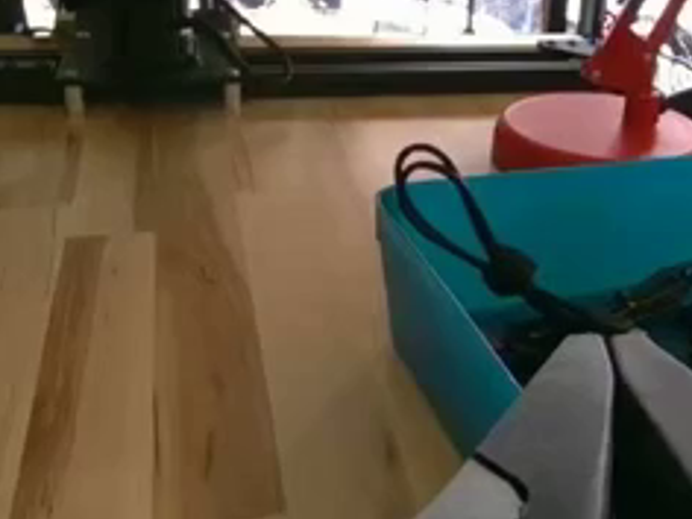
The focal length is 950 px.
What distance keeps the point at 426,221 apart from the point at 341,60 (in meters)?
0.394

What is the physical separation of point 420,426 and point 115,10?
1.439ft

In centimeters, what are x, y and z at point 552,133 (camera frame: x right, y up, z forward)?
(13.4, 8.1, 59.7)

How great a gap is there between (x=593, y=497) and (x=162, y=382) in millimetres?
356

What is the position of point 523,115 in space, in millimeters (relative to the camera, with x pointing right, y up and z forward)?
(119, 96, 623)

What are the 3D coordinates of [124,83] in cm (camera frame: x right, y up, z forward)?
(-15.3, 12.6, 71.1)

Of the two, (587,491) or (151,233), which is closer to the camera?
(587,491)

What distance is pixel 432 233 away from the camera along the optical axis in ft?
1.363

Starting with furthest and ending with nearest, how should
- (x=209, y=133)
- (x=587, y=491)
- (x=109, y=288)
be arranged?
(x=209, y=133) → (x=109, y=288) → (x=587, y=491)

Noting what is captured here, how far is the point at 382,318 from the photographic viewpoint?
453 millimetres

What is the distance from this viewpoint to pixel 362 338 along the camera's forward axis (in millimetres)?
437

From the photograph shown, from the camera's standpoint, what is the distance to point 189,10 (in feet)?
2.377

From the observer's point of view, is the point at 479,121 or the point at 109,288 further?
the point at 479,121

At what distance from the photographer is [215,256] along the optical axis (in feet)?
1.664

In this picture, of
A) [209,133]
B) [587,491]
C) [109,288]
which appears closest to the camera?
[587,491]

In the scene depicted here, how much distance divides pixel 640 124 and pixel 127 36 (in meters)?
0.365

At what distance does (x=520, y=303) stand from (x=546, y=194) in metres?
0.053

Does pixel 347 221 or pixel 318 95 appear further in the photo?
pixel 318 95

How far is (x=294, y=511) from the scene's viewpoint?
34.0 cm

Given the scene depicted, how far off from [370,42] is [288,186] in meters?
0.276

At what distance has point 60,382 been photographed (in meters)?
0.411

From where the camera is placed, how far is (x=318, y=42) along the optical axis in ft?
2.639

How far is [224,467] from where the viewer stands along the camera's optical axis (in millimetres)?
362
